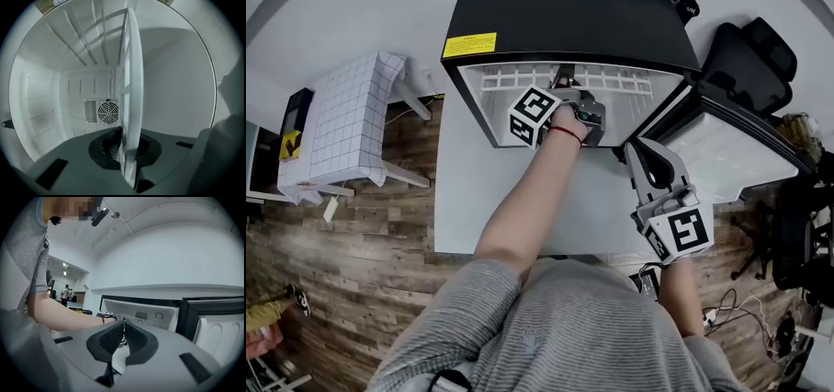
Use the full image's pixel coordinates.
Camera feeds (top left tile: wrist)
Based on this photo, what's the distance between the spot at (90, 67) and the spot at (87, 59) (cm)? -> The distance from the spot at (90, 67) to the spot at (87, 59) is 5.0 centimetres.
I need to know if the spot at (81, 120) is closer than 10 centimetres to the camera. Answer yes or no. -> no
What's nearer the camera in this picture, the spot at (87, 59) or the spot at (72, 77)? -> Checking the spot at (87, 59) against the spot at (72, 77), the one with less depth is the spot at (87, 59).
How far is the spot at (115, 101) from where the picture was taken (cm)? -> The camera's distance to the spot at (115, 101) comes out to 21.3 centimetres.
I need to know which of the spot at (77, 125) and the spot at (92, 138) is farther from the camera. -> Of the spot at (77, 125) and the spot at (92, 138), the camera is farther from the spot at (77, 125).
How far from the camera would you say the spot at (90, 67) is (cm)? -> The spot at (90, 67) lies at roughly 19.3 centimetres from the camera.
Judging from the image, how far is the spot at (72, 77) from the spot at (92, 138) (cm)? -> The actual distance between the spot at (72, 77) and the spot at (92, 138) is close to 26.0 centimetres.
